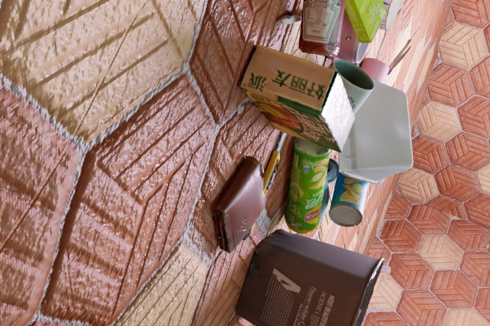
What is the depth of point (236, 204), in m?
0.86
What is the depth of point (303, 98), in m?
0.82
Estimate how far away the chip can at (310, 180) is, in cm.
114.0
